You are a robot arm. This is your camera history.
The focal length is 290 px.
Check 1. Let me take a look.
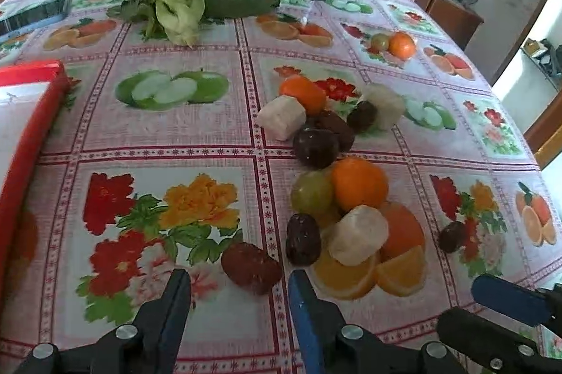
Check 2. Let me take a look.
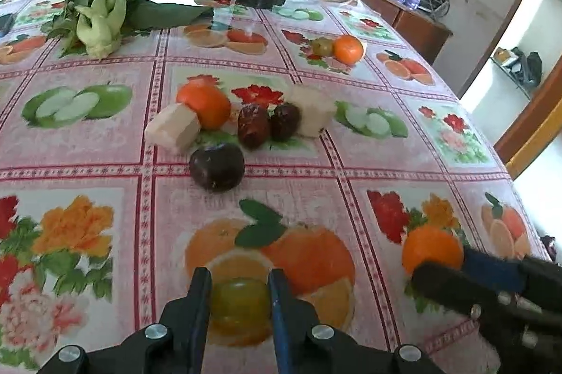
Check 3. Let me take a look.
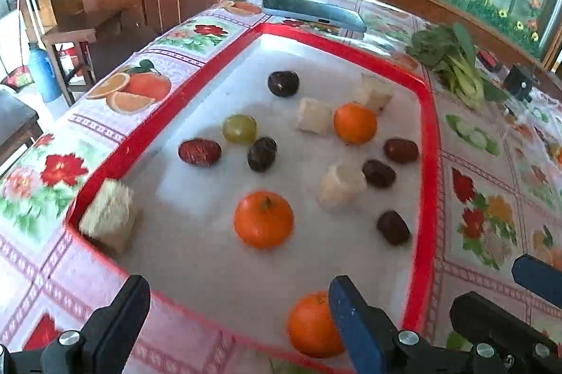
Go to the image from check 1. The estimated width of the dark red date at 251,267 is 2.8 cm.
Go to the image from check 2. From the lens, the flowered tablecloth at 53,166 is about 14.7 cm away.
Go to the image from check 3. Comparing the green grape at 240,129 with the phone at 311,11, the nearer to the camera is the green grape.
